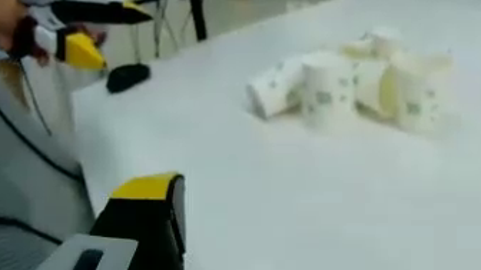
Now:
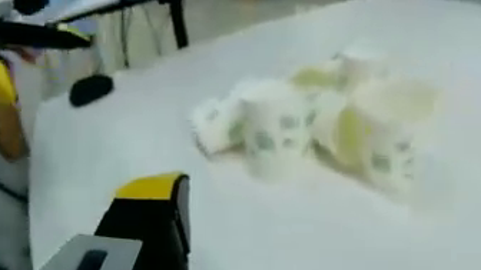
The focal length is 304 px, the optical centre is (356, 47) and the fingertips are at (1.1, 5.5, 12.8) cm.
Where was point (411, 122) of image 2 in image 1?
[435, 77]
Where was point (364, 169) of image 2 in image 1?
[398, 118]
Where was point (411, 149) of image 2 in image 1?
[436, 98]
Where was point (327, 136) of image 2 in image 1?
[370, 93]
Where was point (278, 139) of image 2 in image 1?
[336, 95]
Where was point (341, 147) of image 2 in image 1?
[381, 101]
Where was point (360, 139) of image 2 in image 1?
[396, 93]
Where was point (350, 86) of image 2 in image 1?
[382, 56]
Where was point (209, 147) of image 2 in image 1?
[268, 110]
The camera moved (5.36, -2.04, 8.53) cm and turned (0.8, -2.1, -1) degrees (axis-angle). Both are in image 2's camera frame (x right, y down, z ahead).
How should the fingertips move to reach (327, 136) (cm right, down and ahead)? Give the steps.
In image 1: (370, 93)
Lens distortion: small
Corrected for the turn = (370, 93) rotated by (-0.8, 2.1, 1) degrees = (380, 98)
Shift in x = 380 - 327 = 53 px
Pixels from centre = 380 - 356 = 24 px
Depth = (focal length * move right - pixels from centre * move ahead) / shift = (304 * 5.36 - 24 * 8.53) / 53 = (1629.44 - 204.72) / 53 = 1424.72 / 53 = 26.9 cm
Right of the camera ~ -2.7 cm
Down from the camera ~ 8.2 cm
From the fingertips = (right, down, depth) - fingertips = (-2.7, 8.2, 26.9) - (1.1, 5.5, 12.8) = (-3.8, 2.7, 14.1) cm
Is that point where the fingertips would close? no
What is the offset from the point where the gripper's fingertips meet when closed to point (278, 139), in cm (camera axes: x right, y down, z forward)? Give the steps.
In image 1: (336, 95)
Lens distortion: small
Corrected for the turn = (336, 95) rotated by (-0.8, 2.1, 1) degrees = (346, 99)
Shift in x = 346 - 278 = 68 px
Pixels from centre = 346 - 356 = -10 px
Depth = (focal length * move right - pixels from centre * move ahead) / shift = (304 * 5.36 - (-10) * 8.53) / 68 = (1629.44 - (-85.3)) / 68 = 1714.74 / 68 = 25.2 cm
Right of the camera ~ -6.9 cm
Down from the camera ~ 8.1 cm
From the fingertips = (right, down, depth) - fingertips = (-6.9, 8.1, 25.2) - (1.1, 5.5, 12.8) = (-8.0, 2.6, 12.4) cm
Is that point where the fingertips would close? no
